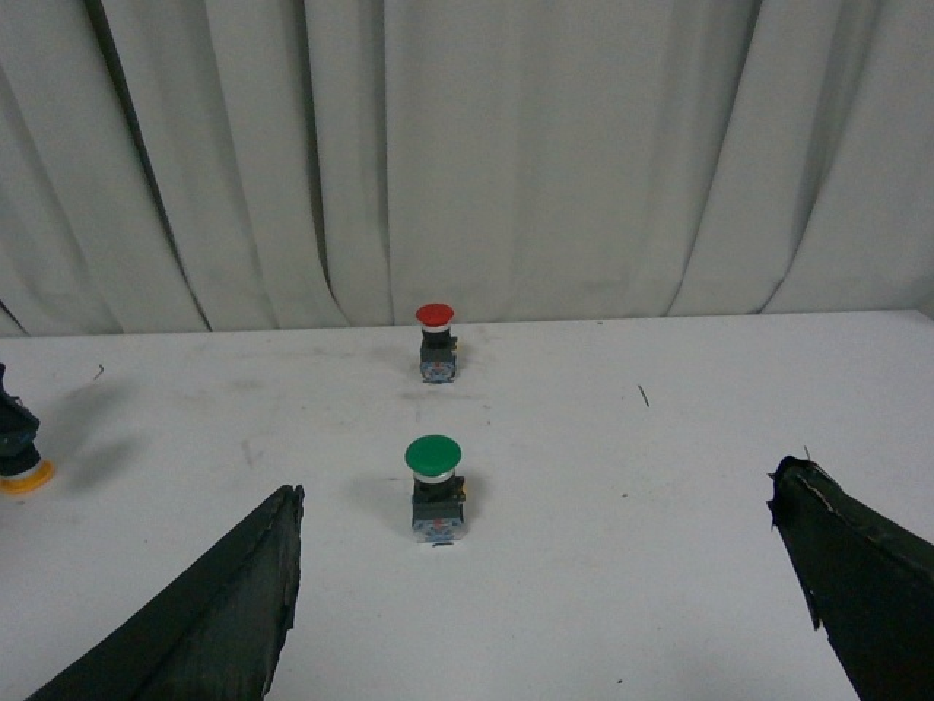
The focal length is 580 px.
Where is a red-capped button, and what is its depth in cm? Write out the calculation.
Position in the image: (432, 314)
Opposite edges: (416, 315), (453, 315)
Apparent size = 453 - 416 = 37 px
Actual size ~ 3.6 cm
Depth = focal length * actual size / apparent size = 580 * 3.6 / 37 = 56.4 cm
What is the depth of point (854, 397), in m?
0.562
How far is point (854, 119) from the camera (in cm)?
55.9
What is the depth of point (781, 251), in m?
0.649
